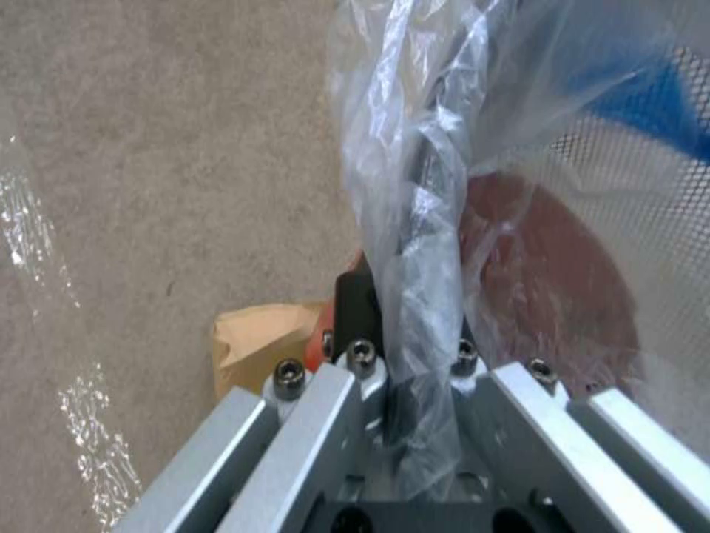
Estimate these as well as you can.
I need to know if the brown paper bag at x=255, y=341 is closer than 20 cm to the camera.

nope

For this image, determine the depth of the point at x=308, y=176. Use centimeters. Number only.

53.2

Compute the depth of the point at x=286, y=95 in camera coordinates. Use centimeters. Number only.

56.1

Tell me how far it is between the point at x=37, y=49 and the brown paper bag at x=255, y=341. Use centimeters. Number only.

42.0

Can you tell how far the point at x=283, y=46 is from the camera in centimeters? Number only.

58.7

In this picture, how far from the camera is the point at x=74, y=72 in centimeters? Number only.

47.3

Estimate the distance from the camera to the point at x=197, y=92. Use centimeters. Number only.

51.8

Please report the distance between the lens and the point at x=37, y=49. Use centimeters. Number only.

46.6

